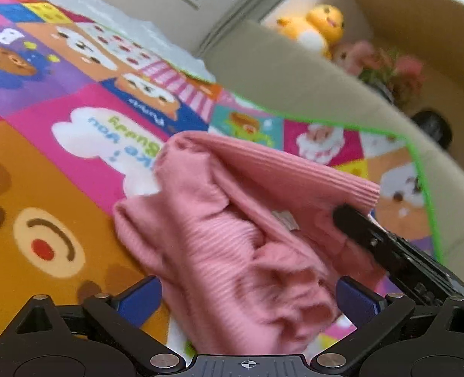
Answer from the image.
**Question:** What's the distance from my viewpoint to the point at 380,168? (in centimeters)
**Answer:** 51.0

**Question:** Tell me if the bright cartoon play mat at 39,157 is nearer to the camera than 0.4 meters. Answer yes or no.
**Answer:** yes

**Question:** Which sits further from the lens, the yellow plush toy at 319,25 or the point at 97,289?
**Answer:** yellow plush toy at 319,25

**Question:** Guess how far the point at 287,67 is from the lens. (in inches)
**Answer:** 32.9

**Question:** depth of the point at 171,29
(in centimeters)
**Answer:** 179.7

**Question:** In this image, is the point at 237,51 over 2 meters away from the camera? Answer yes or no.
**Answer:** no

